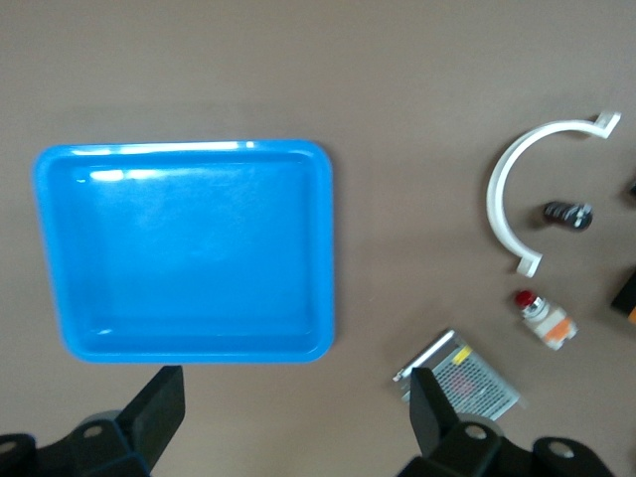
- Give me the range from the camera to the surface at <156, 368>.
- About 510 mm.
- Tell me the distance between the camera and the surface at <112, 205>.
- About 459 mm.
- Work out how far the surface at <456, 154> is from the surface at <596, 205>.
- About 184 mm.
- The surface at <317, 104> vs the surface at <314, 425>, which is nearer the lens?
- The surface at <317, 104>.
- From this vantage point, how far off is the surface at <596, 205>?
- About 459 mm.
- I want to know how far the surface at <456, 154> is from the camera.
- About 446 mm.
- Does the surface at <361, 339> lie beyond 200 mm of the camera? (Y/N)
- Y.
